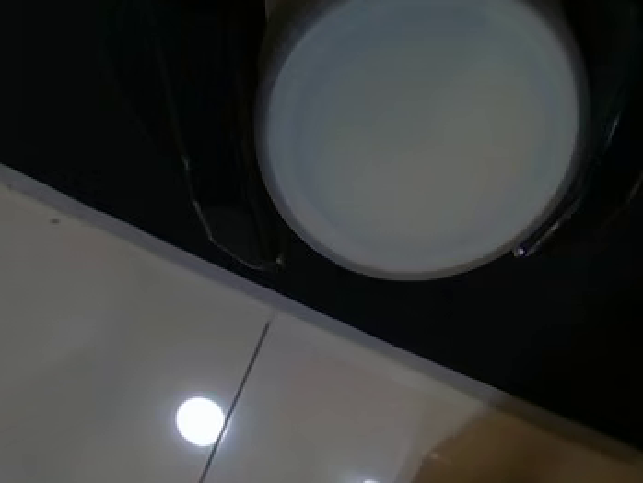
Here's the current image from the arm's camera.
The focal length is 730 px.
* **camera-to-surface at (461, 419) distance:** 0.778 metres
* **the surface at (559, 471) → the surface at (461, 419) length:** 0.126 metres
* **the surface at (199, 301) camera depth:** 0.778 metres
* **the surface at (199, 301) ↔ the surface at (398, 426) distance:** 0.254 metres
